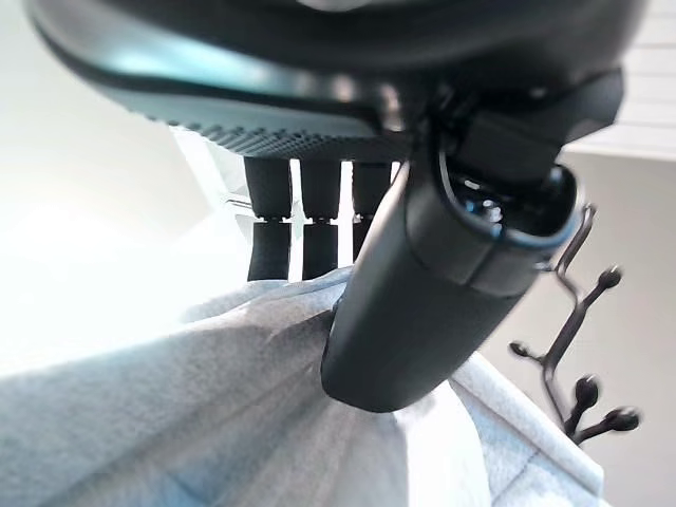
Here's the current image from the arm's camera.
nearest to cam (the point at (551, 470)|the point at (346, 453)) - the point at (346, 453)
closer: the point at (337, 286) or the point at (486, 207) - the point at (486, 207)
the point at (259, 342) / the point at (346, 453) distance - 4.0 centimeters
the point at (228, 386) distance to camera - 8.1 centimeters
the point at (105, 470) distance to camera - 6.8 centimeters
